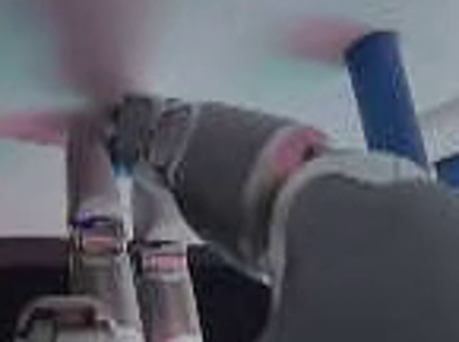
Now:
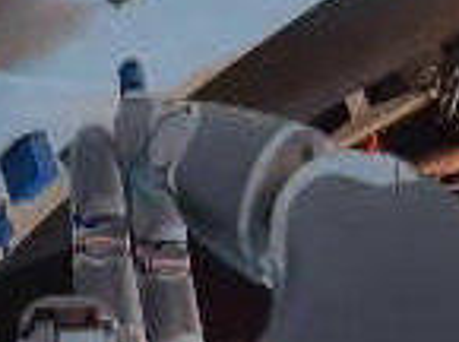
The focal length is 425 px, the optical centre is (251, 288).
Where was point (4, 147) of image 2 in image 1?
[445, 153]
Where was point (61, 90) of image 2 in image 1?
out of view
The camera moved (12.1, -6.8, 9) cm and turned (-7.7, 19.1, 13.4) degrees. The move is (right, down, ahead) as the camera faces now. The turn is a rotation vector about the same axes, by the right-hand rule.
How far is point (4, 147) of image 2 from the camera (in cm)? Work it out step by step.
Same point in image 1: (445, 153)
Lens distortion: too large to triangulate
Estimated depth ≈ 16.2 cm
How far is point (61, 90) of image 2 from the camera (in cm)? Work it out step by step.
Same point in image 1: out of view, so can't triangulate
Estimated depth ≈ 15.2 cm
